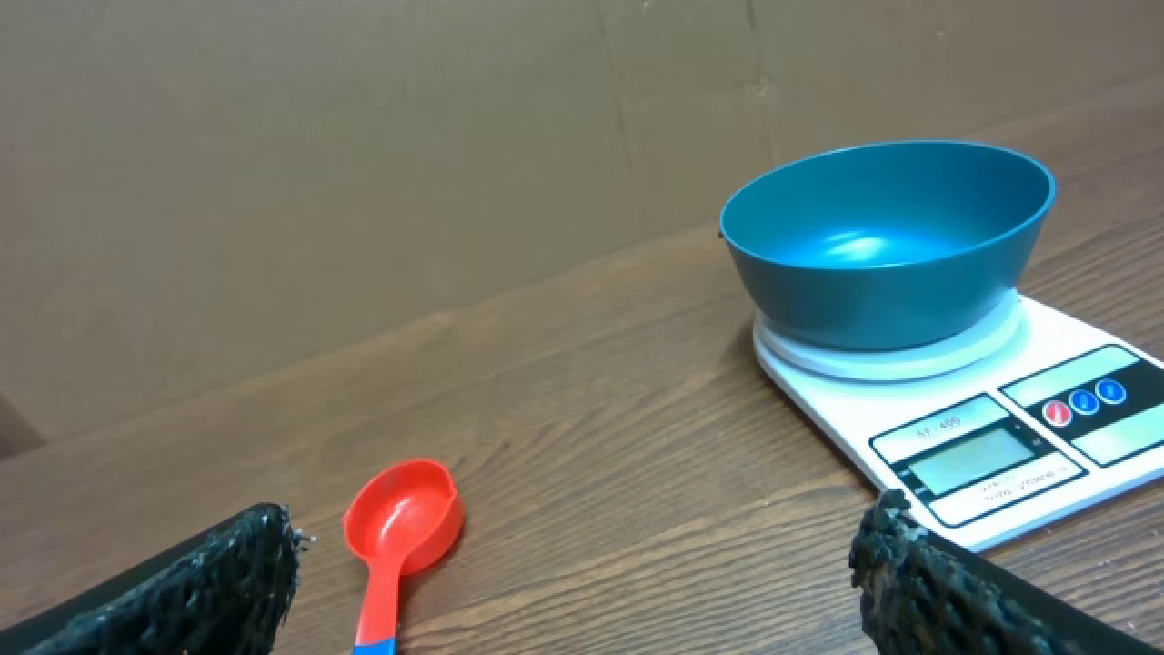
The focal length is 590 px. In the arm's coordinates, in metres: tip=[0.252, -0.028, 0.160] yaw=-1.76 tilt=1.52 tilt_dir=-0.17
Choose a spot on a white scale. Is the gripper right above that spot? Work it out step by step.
White scale: at (1001, 421)
Spot straight below the gripper: below the image
Gap right in the image ≈ 0.165 m
Gap up in the image ≈ 0.155 m
Image right, in the arm's axes = (cos(yaw), sin(yaw)) = (cos(-1.76), sin(-1.76)) = (-0.188, -0.982)
Image up, in the arm's axes = (-sin(yaw), cos(yaw)) = (0.982, -0.188)
Move = gap right × image right + gap up × image up = 0.165 × (-0.188, -0.982) + 0.155 × (0.982, -0.188) = (0.121, -0.191) m
Goal = tip + move = (0.252, -0.028) + (0.121, -0.191) = (0.373, -0.219) m
Distance to move = √(0.121² + (-0.191)²) = 0.226 m
Lined up (within 0.02 m)? 0.226 ≥ 0.02, so no
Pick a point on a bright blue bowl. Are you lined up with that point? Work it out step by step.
Bright blue bowl: at (883, 233)
Spot straight below the gripper: below the image
Gap right in the image ≈ 0.180 m
Gap up in the image ≈ 0.317 m
Image right, in the arm's axes = (cos(yaw), sin(yaw)) = (cos(-1.76), sin(-1.76)) = (-0.188, -0.982)
Image up, in the arm's axes = (-sin(yaw), cos(yaw)) = (0.982, -0.188)
Move = gap right × image right + gap up × image up = 0.180 × (-0.188, -0.982) + 0.317 × (0.982, -0.188) = (0.277, -0.236) m
Goal = tip + move = (0.252, -0.028) + (0.277, -0.236) = (0.529, -0.264) m
Distance to move = √(0.277² + (-0.236)²) = 0.364 m
Lined up (within 0.02 m)? 0.364 ≥ 0.02, so no
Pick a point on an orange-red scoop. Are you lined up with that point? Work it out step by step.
Orange-red scoop: at (406, 512)
Spot straight below the gripper: below the image
Gap right in the image ≈ -0.150 m
Gap up in the image ≈ 0.181 m
Image right, in the arm's axes = (cos(yaw), sin(yaw)) = (cos(-1.76), sin(-1.76)) = (-0.188, -0.982)
Image up, in the arm's axes = (-sin(yaw), cos(yaw)) = (0.982, -0.188)
Move = gap right × image right + gap up × image up = -0.150 × (-0.188, -0.982) + 0.181 × (0.982, -0.188) = (0.206, 0.113) m
Goal = tip + move = (0.252, -0.028) + (0.206, 0.113) = (0.458, 0.085) m
Distance to move = √(0.206² + 0.113²) = 0.235 m
Lined up (within 0.02 m)? 0.235 ≥ 0.02, so no
